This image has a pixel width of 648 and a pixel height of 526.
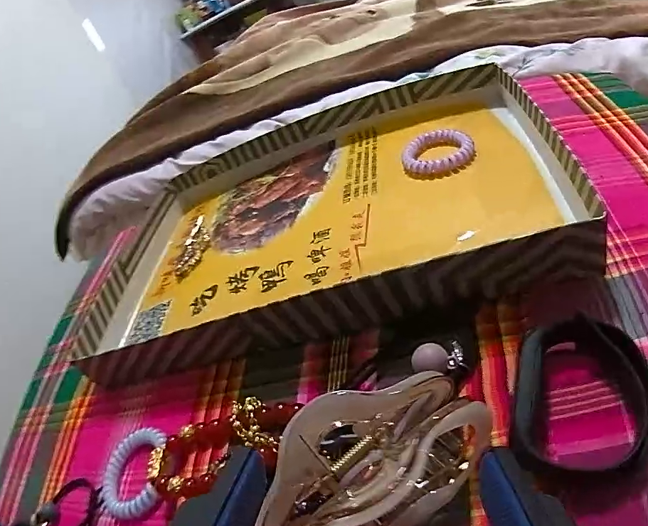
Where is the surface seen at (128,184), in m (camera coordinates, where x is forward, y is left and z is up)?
(0.762, 0.367, 0.160)

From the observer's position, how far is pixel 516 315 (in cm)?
17.7

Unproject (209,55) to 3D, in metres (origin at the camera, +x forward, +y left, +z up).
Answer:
(2.464, 0.725, 1.315)

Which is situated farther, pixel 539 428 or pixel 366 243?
pixel 366 243

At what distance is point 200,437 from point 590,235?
20.3 cm

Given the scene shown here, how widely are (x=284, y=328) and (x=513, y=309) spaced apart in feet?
0.358

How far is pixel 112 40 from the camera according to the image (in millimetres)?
1810

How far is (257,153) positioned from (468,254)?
0.280m

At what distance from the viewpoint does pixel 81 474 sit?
8.92 inches

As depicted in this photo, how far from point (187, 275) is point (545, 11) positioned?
864mm

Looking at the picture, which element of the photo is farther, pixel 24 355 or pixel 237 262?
pixel 24 355

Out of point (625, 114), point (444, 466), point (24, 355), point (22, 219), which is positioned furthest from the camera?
point (22, 219)

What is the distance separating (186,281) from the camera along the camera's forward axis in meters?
0.319

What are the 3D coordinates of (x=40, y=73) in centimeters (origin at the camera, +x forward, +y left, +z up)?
(140.5, 116.2, 83.5)

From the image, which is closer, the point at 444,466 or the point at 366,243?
the point at 444,466

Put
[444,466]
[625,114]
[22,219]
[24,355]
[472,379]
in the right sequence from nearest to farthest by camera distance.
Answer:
[444,466], [472,379], [625,114], [24,355], [22,219]

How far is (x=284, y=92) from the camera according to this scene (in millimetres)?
756

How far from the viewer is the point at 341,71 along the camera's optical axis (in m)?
0.739

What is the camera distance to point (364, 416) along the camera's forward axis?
12.8 cm

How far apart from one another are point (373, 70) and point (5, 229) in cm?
128.7

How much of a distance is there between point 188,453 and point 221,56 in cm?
115.4

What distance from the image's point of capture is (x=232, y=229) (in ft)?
1.127

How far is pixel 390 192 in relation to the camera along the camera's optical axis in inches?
11.14
